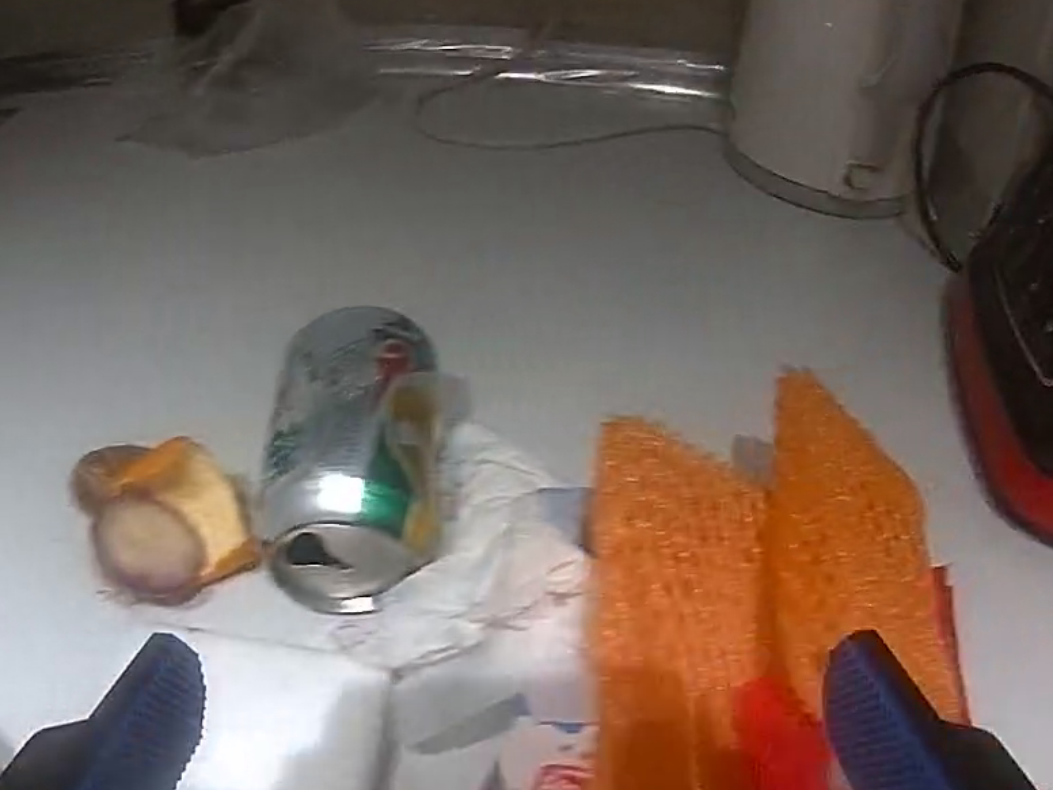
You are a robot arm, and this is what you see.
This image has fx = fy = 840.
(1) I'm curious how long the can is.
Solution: 117 mm
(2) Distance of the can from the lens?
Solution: 265 mm
